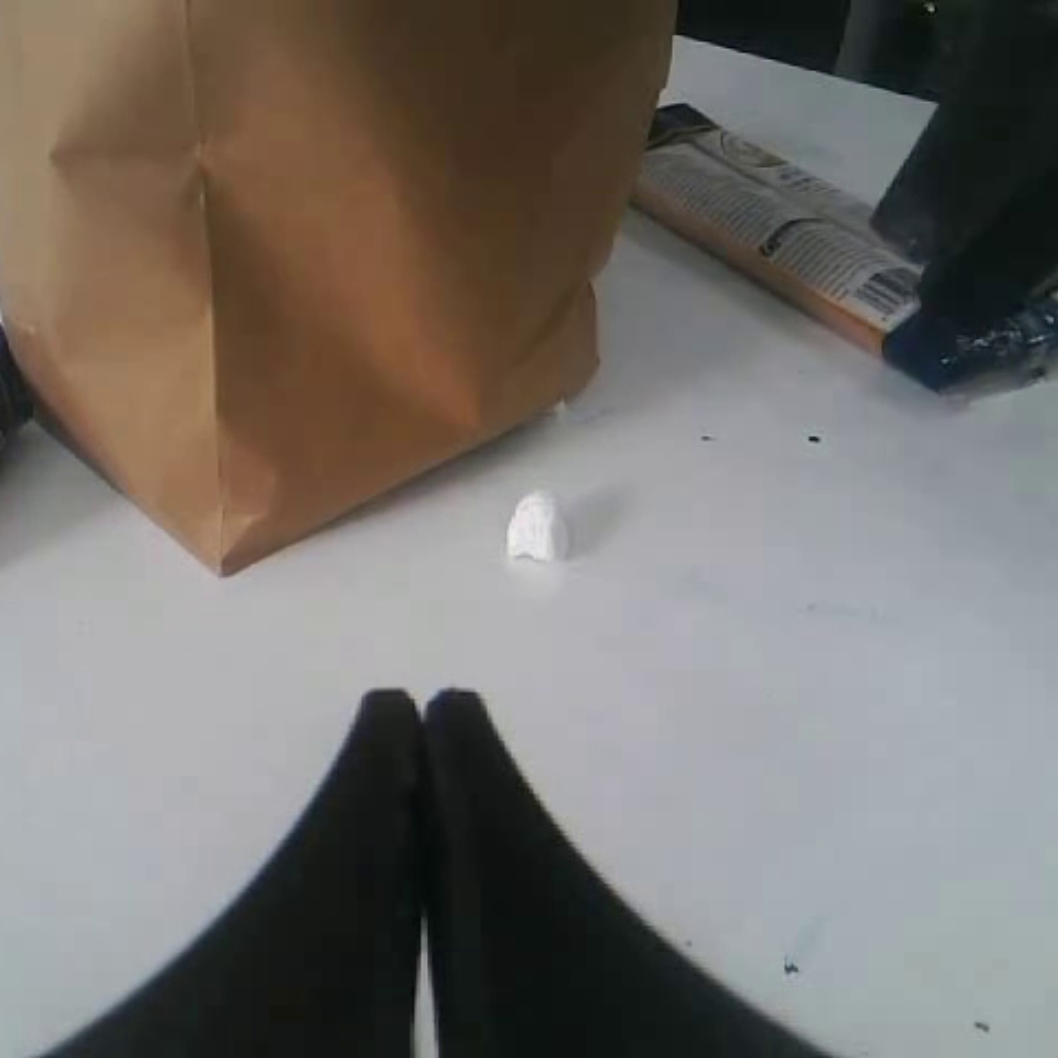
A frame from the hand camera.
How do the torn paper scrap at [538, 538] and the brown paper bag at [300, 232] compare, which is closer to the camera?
the brown paper bag
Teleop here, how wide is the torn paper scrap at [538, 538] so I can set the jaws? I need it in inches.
approx. 0.8 in
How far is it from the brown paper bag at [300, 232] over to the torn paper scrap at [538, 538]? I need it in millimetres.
approx. 139 mm
